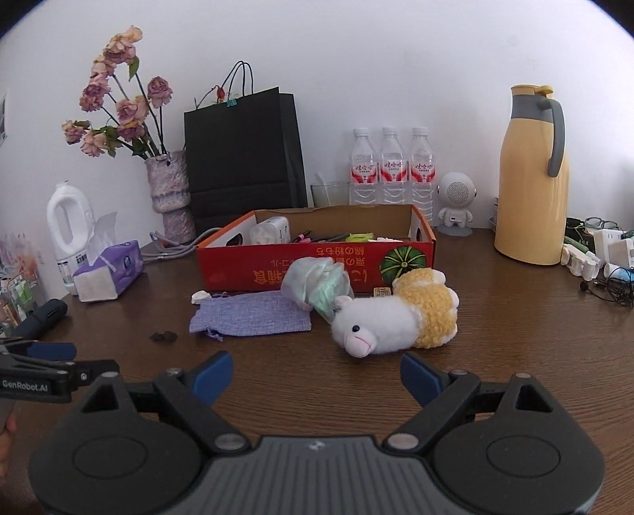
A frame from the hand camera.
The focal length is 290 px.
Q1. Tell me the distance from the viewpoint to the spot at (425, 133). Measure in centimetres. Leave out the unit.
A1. 53.0

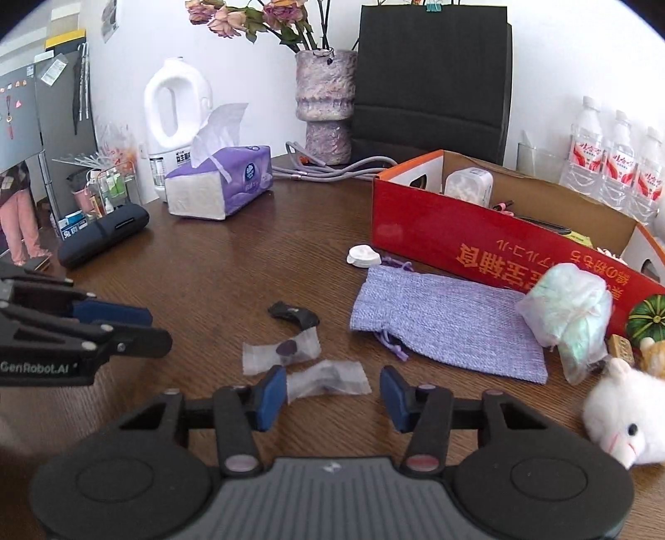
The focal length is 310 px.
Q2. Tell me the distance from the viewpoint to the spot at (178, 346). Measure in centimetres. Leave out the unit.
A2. 19.8

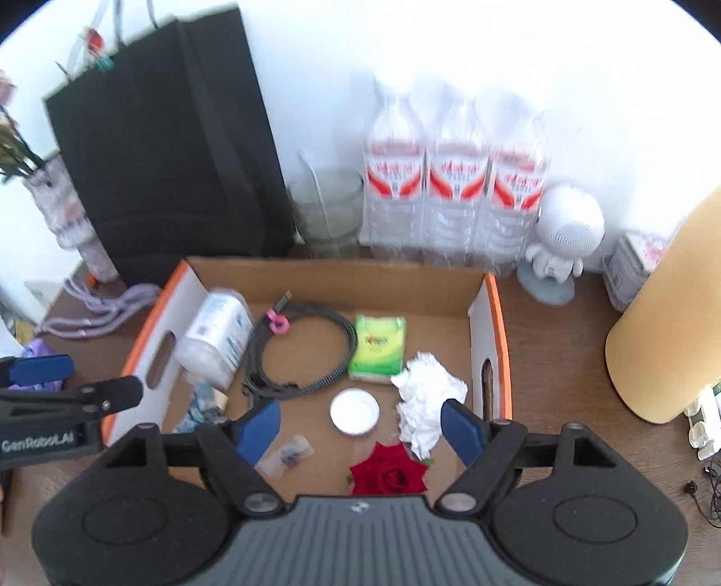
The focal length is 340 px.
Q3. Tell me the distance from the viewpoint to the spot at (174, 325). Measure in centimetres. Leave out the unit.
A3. 32.7

